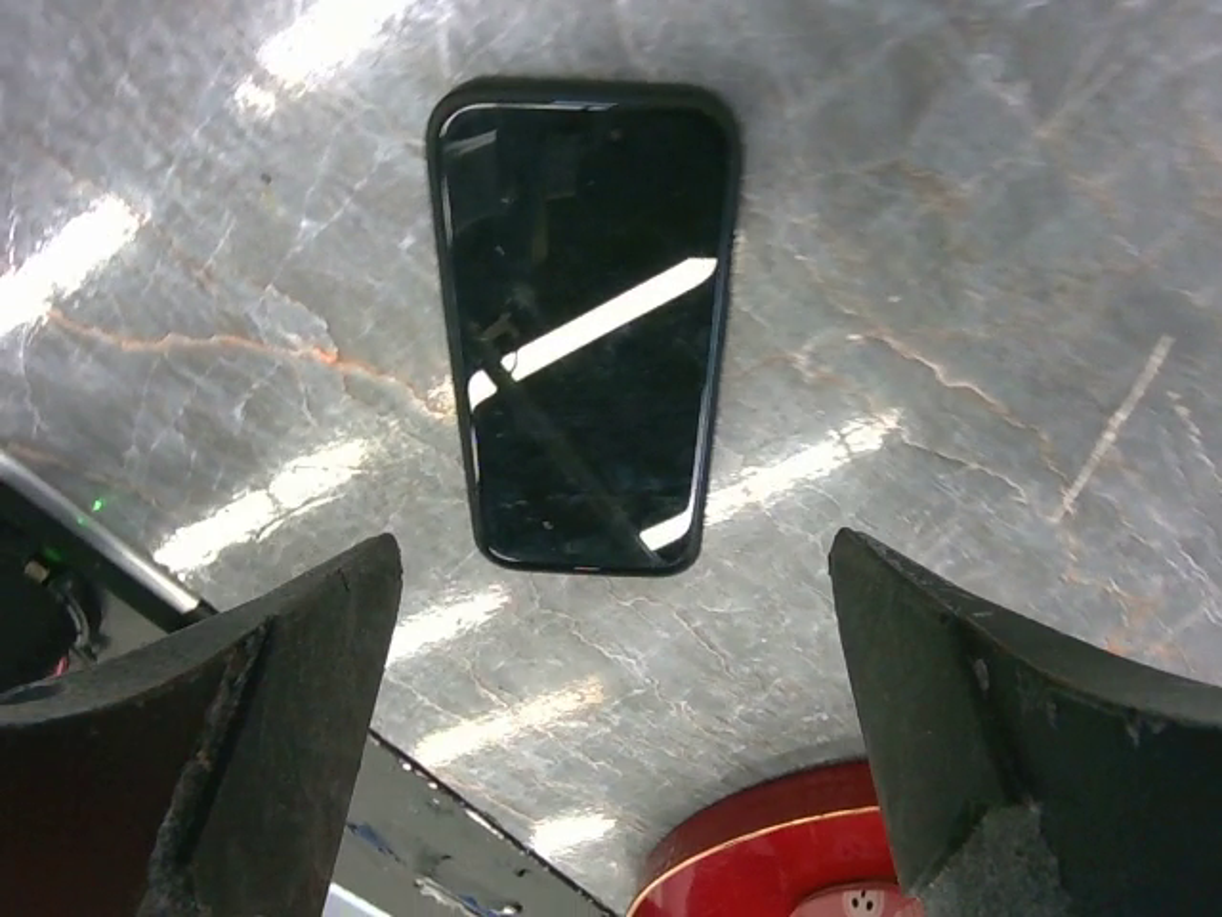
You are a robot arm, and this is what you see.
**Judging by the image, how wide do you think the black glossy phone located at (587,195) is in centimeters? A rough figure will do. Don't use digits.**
eight centimetres

